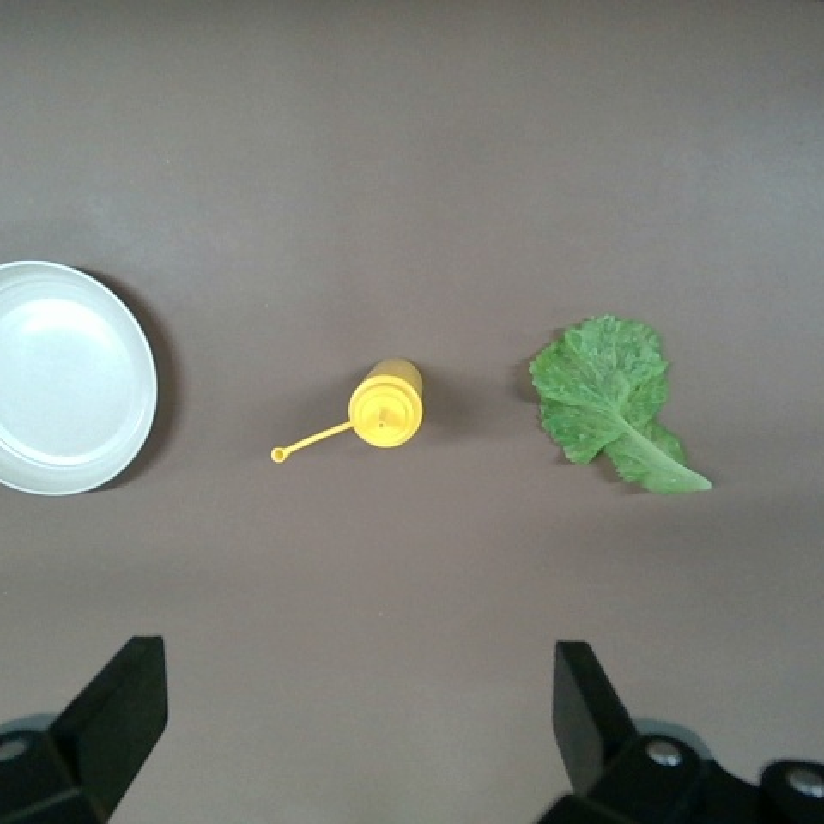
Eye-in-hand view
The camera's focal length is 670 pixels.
Input: A curtain drawn across the picture starting from the left side would cover which first, the yellow squeeze bottle seen at column 383, row 407 or the lettuce leaf?
Output: the yellow squeeze bottle
Input: Suppose the robot picks up the yellow squeeze bottle seen at column 383, row 407, then the lettuce leaf. Which way does its hand move between the picks, left or right?
Output: right
